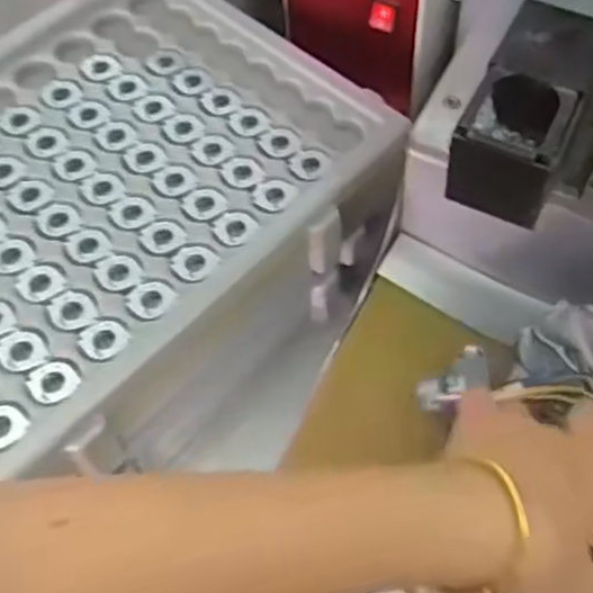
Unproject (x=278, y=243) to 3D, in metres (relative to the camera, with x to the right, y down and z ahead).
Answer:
(-0.011, -0.034, 0.496)

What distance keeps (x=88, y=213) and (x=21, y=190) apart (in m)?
0.05

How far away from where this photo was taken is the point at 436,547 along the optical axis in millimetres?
286

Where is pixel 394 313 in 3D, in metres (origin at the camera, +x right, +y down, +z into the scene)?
(0.068, 0.011, 0.537)

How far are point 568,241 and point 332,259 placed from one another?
6.44 inches

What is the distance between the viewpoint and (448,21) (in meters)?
0.60

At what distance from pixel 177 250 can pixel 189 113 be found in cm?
11.9

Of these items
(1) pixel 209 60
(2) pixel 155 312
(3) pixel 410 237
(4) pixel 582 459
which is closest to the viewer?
(4) pixel 582 459

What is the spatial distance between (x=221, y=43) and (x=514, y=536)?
0.45m

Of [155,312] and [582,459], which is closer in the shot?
[582,459]

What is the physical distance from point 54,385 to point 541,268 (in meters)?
0.31

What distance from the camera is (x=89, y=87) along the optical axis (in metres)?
0.58

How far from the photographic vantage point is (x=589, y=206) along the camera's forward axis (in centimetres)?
43.4

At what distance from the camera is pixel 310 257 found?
53.3cm

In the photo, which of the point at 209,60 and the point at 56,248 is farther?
the point at 209,60

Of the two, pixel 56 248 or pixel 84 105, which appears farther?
pixel 84 105

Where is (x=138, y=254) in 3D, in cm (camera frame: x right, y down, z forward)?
(-10.0, -2.7, 51.0)

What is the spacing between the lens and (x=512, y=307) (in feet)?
1.70

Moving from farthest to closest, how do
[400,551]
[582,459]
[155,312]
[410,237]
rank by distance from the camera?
[410,237]
[155,312]
[582,459]
[400,551]

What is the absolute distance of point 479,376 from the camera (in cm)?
48.8

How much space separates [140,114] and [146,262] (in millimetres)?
129

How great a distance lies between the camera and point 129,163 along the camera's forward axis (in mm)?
546

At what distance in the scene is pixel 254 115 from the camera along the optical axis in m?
0.56
